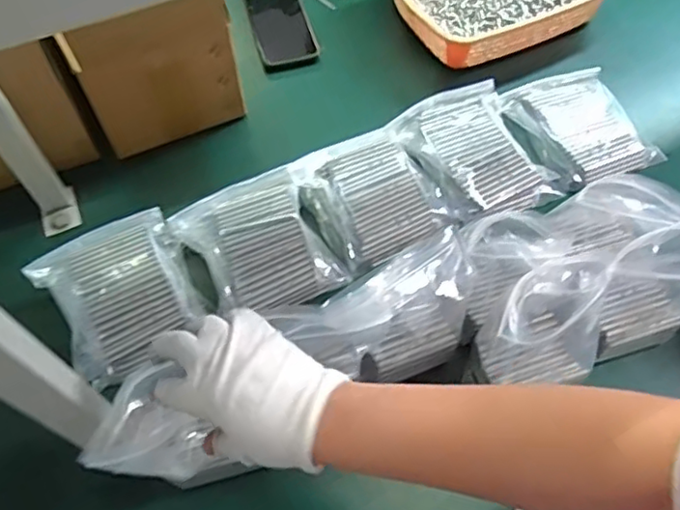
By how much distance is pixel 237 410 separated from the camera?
39.6 centimetres

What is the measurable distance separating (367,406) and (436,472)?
0.055m

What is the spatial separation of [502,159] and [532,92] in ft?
0.515

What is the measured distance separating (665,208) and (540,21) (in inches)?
15.33

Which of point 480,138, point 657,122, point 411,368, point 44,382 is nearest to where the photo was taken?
point 44,382

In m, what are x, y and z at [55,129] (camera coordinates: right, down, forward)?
(-0.305, -0.134, 0.678)

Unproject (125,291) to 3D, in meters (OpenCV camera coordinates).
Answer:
(-0.206, 0.035, 0.608)

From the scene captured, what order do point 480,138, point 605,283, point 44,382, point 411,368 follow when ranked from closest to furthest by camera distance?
point 44,382
point 605,283
point 411,368
point 480,138

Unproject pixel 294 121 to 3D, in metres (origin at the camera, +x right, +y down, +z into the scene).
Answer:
(-0.059, -0.172, 0.816)

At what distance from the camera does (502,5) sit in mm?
868

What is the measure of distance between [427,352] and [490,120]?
29.5 centimetres

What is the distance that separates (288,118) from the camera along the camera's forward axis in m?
0.817

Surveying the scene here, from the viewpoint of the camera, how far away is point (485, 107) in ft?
2.439

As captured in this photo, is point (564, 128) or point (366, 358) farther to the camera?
point (564, 128)

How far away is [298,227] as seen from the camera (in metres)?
0.643

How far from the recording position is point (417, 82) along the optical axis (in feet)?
2.714

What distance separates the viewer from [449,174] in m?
0.677

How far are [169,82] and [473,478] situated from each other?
535mm

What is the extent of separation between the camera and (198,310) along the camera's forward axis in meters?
0.620

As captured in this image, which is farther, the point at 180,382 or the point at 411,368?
the point at 411,368

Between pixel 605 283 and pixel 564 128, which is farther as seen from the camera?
pixel 564 128

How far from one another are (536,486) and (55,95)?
1.910 feet

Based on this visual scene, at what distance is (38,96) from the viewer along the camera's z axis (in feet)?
2.103
